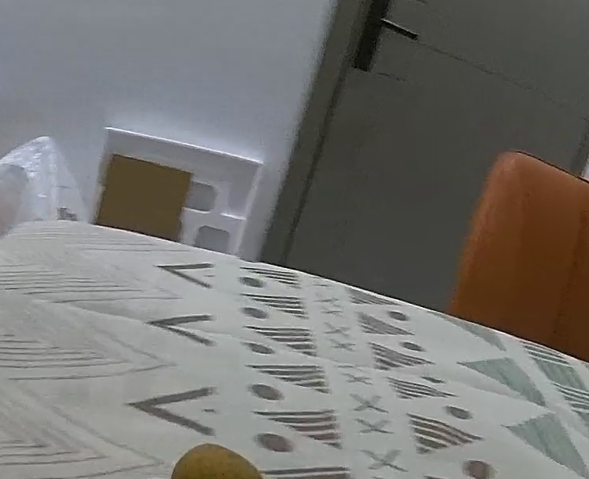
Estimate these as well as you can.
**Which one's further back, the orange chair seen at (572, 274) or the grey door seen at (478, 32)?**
grey door

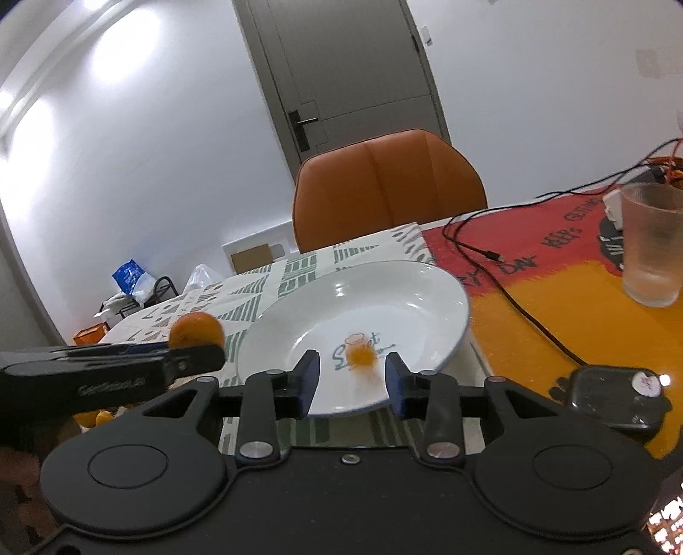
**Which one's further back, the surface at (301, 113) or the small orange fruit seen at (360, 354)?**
surface at (301, 113)

